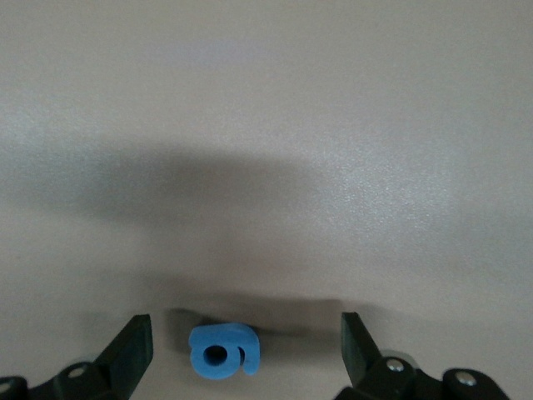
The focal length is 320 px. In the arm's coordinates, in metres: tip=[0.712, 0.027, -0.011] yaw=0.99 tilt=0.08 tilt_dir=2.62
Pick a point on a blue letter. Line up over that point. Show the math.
Blue letter: at (223, 351)
Where the gripper would land: (246, 318)
Offset right in the picture ≈ -0.011 m
Offset up in the picture ≈ -0.014 m
Picture right, in the arm's axes = (cos(yaw), sin(yaw)) = (cos(0.99), sin(0.99)) = (0.549, 0.836)
Picture up, in the arm's axes = (-sin(yaw), cos(yaw)) = (-0.836, 0.549)
Move = offset right × picture right + offset up × picture up = -0.011 × (0.549, 0.836) + (-0.014) × (-0.836, 0.549) = (0.006, -0.017) m
New position = tip + move = (0.712, 0.027) + (0.006, -0.017) = (0.718, 0.010) m
Distance to move = √(0.006² + (-0.017)²) = 0.018 m
Already lined up (within 0.02 m)? 0.018 < 0.02, so yes
